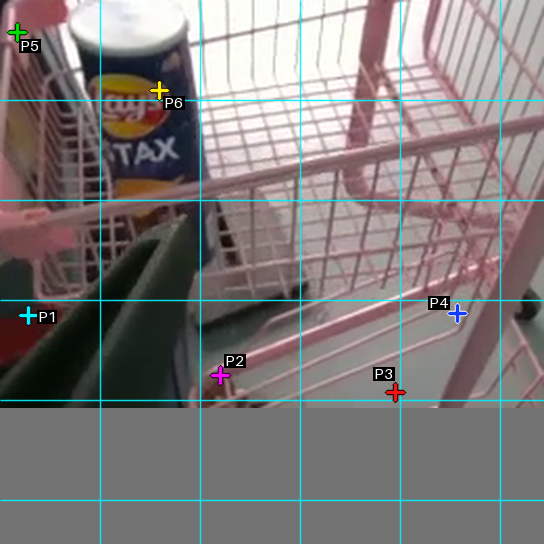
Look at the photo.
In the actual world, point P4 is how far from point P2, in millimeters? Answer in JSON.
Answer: {"estimate_mm": 450}
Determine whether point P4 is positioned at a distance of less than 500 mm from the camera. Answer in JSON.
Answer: {"estimate": false}
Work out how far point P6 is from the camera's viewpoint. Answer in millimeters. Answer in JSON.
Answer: {"estimate_mm": 441}
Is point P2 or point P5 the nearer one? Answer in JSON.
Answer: {"estimate": "point P5"}
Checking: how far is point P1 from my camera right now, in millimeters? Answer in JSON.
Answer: {"estimate_mm": 688}
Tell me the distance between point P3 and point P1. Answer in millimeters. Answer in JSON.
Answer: {"estimate_mm": 660}
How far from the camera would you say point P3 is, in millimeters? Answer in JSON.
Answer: {"estimate_mm": 1134}
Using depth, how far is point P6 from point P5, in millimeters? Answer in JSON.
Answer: {"estimate_mm": 258}
